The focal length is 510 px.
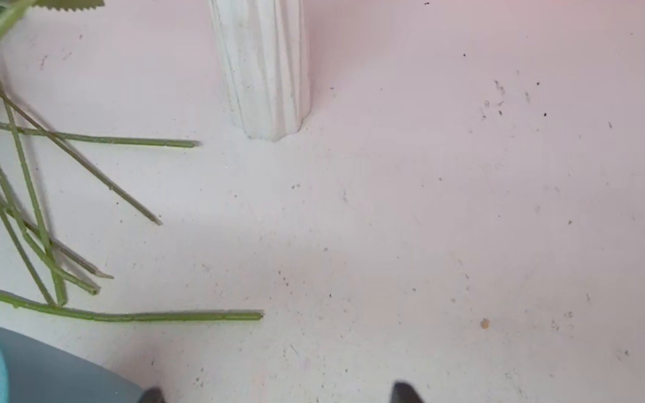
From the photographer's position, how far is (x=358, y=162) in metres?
0.494

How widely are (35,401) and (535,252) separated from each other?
0.381 m

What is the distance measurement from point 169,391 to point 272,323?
91 mm

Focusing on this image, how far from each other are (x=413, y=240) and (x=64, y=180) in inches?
13.18

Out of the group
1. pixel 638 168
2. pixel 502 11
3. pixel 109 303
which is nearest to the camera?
pixel 109 303

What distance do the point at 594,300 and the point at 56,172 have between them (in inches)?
19.24

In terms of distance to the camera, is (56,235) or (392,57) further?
(392,57)

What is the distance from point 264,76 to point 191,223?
0.468 feet

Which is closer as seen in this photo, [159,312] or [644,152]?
[159,312]

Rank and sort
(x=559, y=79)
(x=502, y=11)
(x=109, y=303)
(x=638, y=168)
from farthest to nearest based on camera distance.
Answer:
(x=502, y=11), (x=559, y=79), (x=638, y=168), (x=109, y=303)

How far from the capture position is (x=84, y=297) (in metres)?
0.436

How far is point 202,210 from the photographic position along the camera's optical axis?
1.546ft

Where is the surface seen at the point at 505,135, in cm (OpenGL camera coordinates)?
(17.2, 6.1, -50.6)

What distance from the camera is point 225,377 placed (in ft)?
1.346

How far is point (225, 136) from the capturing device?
508 millimetres

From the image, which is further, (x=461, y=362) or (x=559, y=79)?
(x=559, y=79)

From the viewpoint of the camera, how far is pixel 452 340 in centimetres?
42.5

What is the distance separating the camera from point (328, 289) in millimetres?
441

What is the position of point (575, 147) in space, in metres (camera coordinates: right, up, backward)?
(0.231, 0.050, -0.500)

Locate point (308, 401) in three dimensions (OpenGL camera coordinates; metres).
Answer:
(-0.014, -0.134, -0.404)

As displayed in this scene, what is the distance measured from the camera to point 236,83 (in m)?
0.448

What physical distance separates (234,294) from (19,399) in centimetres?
24.0

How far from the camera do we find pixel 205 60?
0.552 metres
